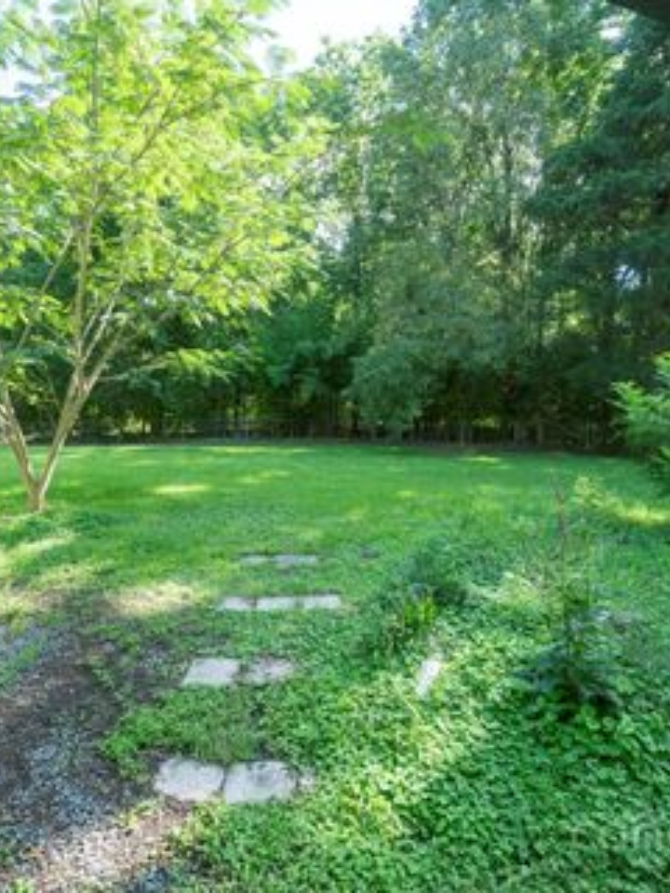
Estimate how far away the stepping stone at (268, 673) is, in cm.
294.7
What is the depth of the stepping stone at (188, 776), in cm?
215.8
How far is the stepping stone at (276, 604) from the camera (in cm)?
388.1
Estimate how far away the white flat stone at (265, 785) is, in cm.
212.5
